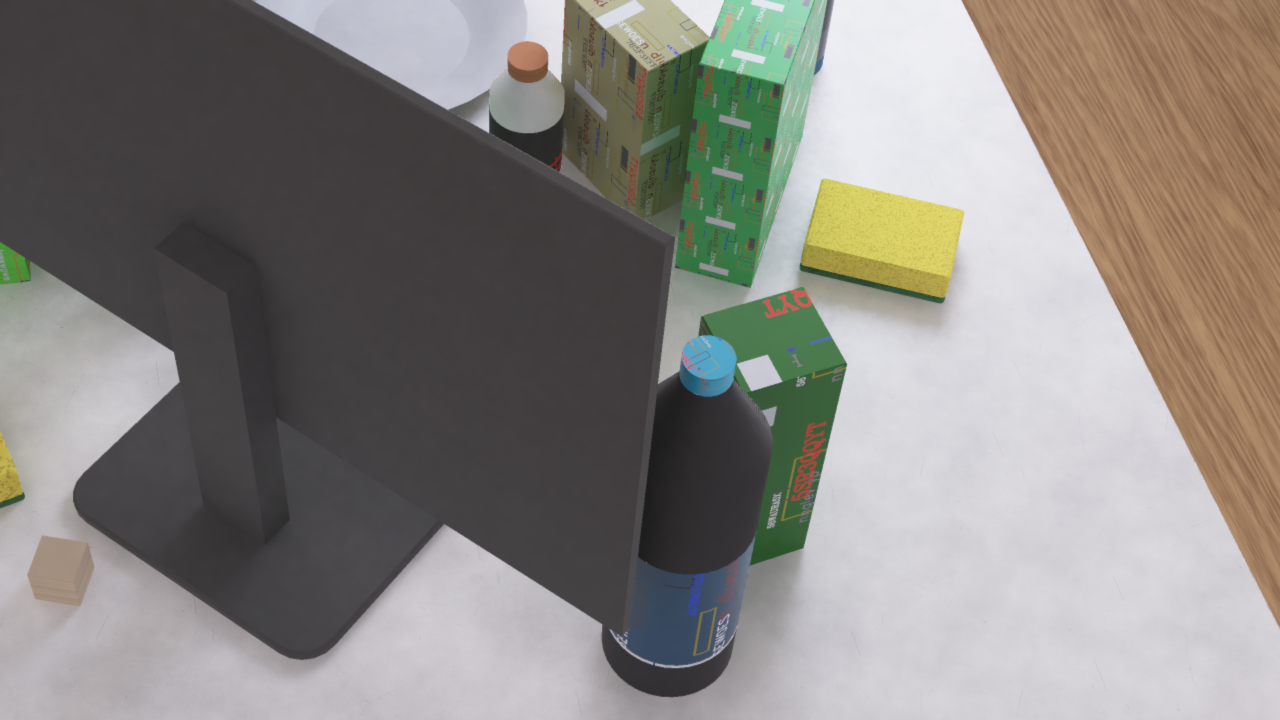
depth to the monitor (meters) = 1.18
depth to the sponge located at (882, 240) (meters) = 1.56
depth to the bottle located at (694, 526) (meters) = 1.19
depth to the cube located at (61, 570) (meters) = 1.35
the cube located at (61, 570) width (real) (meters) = 0.04
